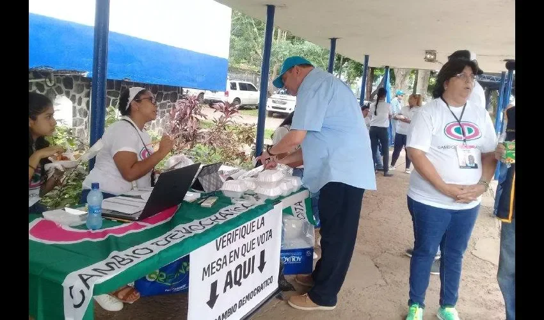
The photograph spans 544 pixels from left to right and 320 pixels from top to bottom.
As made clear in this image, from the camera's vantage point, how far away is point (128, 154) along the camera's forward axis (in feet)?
7.65

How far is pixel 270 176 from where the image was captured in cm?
257

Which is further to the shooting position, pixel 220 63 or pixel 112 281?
pixel 220 63

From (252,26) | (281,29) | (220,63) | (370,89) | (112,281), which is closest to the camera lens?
(112,281)

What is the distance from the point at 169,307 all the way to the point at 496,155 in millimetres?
2280

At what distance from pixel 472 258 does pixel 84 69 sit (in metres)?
5.92

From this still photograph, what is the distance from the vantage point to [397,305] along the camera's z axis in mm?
2854

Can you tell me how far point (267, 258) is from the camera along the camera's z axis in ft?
8.03

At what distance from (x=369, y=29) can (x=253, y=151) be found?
2.41 metres

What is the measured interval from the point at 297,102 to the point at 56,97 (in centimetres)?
530

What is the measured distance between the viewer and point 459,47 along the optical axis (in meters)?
6.38

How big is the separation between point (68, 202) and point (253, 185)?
2368mm

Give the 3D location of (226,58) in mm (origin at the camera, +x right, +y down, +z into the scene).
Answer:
(-1131, -2508, 9555)

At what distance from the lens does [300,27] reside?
5.65 metres

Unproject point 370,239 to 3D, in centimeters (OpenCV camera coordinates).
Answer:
(108, 87, 421)

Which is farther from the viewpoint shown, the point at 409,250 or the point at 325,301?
the point at 409,250

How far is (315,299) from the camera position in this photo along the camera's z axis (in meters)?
2.66

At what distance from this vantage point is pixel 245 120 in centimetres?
1555

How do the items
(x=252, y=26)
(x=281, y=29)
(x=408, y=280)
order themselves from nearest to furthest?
(x=408, y=280) < (x=281, y=29) < (x=252, y=26)

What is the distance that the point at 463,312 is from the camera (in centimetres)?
283

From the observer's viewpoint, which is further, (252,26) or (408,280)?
(252,26)

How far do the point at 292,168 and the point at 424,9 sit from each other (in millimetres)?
2379

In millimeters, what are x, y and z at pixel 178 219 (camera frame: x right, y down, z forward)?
(-481, 309, 1996)
